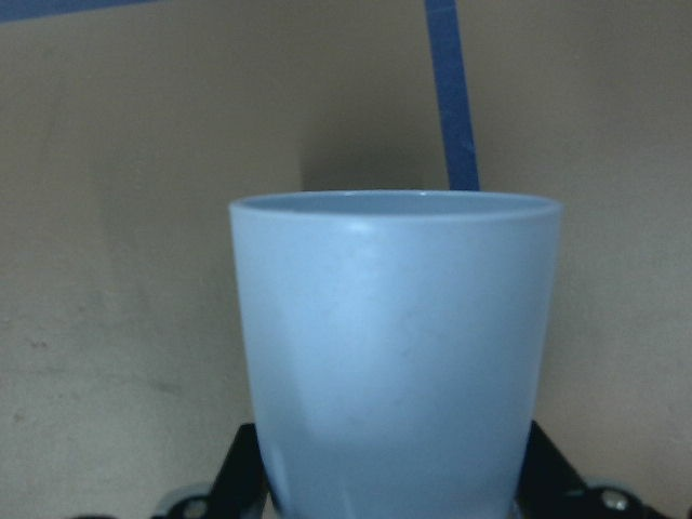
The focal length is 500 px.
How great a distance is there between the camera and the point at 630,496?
105 millimetres

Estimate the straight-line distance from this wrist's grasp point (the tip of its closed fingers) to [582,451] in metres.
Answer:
0.076

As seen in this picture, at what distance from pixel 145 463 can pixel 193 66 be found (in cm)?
13.1

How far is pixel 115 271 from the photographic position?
0.161 metres

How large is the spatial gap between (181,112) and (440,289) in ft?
0.356

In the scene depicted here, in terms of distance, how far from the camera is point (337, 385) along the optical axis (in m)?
0.099

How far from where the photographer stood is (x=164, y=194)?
0.524ft

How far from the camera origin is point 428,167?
0.543 ft

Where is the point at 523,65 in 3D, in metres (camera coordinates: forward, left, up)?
(0.164, -0.058, 0.064)

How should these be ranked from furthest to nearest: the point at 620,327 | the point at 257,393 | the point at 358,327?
the point at 620,327
the point at 257,393
the point at 358,327

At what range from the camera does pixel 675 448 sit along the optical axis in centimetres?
18.3

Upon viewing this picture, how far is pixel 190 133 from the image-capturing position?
0.158 m

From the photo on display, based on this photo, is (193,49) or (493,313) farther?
(193,49)

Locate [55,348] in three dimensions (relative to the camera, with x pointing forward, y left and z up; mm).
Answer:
(162, 94, -28)

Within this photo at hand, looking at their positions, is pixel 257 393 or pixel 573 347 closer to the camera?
pixel 257 393

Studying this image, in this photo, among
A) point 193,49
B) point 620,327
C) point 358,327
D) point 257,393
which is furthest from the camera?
point 620,327

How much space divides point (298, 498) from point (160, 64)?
0.430 ft

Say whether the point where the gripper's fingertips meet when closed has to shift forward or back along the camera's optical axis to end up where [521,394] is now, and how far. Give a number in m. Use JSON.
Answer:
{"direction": "back", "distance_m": 0.048}

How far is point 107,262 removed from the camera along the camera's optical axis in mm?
161

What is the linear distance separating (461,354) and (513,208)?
81 mm

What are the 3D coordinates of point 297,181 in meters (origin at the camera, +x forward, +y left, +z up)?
(0.163, 0.016, 0.026)

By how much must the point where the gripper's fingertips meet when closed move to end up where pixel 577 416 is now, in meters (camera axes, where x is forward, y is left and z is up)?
(0.018, -0.070, 0.002)

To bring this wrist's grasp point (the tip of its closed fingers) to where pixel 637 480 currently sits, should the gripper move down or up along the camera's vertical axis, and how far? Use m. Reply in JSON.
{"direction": "down", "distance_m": 0.022}

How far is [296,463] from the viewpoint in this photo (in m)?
0.112

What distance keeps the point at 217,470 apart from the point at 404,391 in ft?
0.337

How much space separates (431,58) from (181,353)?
0.413 feet

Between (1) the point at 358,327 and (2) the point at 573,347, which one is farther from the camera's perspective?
(2) the point at 573,347
